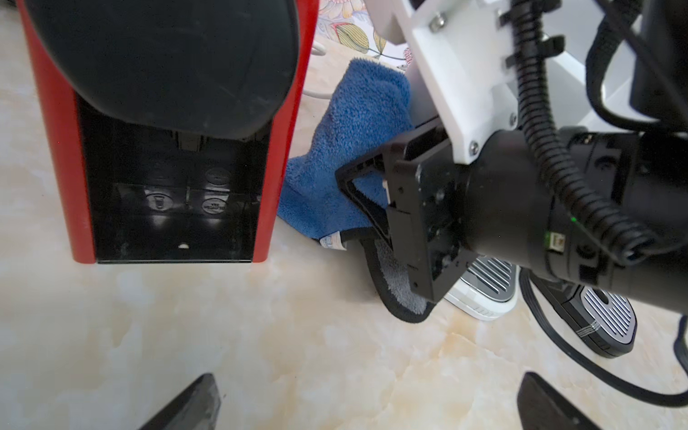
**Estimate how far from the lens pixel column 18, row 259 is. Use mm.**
181

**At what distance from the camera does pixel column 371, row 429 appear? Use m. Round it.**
0.19

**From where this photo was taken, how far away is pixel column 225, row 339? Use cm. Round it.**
19

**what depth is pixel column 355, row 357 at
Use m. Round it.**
0.22

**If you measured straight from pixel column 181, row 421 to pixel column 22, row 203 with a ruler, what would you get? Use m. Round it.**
0.20

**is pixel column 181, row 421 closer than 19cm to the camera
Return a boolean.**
True

